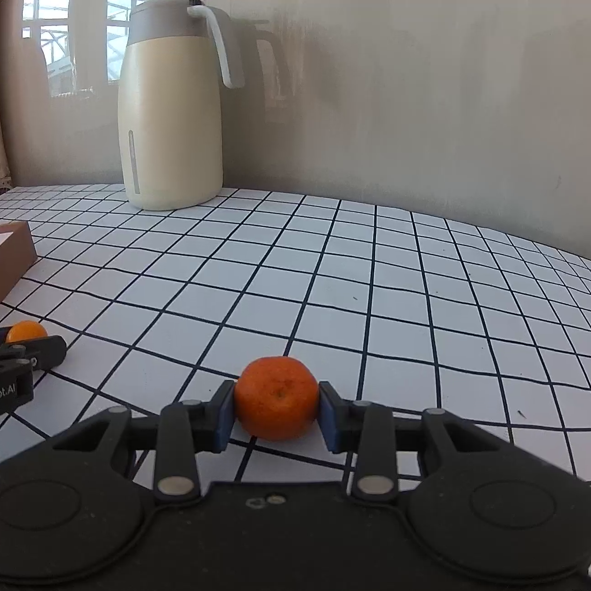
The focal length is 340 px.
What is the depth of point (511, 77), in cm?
28.3
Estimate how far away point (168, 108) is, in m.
0.321
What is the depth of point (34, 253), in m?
0.294
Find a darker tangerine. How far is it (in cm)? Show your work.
Position in the image: (276, 396)
Opposite edges: (276, 356), (276, 441)
Apparent span = 441 - 356 = 85 px
Physical span ≈ 3.5 cm
Distance = focal length * physical span / apparent span = 340 * 3.5 / 85 = 14.0 cm
